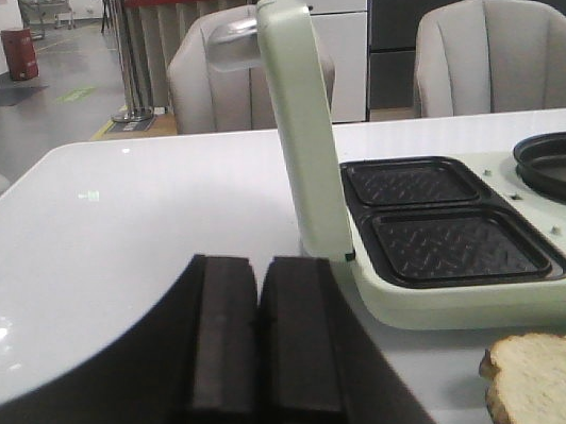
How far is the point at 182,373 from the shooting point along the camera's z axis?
0.249 ft

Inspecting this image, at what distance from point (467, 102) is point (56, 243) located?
1145 millimetres

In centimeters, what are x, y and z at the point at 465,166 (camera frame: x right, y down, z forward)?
(19.2, -4.9, 55.9)

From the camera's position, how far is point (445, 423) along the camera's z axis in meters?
0.341

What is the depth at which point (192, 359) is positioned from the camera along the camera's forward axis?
0.081 m

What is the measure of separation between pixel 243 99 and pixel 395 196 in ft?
3.758

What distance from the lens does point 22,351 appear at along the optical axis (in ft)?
1.357

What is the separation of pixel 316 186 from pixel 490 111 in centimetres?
125.0

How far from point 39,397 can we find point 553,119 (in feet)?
3.160

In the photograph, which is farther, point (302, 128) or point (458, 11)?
point (458, 11)

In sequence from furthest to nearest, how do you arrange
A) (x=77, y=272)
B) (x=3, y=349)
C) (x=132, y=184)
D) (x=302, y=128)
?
(x=132, y=184) → (x=77, y=272) → (x=3, y=349) → (x=302, y=128)

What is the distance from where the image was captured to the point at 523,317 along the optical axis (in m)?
0.378

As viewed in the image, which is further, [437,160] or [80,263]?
[437,160]

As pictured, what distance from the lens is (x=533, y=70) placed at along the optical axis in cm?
137.2

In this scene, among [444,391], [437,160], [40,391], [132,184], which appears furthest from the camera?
[132,184]

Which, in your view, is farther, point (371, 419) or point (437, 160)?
point (437, 160)

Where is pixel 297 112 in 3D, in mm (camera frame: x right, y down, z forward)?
(8, -59, 304)

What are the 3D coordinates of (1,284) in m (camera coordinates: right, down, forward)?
(-0.271, 0.069, 0.502)

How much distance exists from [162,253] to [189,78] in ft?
3.364

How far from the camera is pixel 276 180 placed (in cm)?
70.5

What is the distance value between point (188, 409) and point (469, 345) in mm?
367

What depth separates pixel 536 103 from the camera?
54.50 inches

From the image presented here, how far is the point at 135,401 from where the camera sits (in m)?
0.068
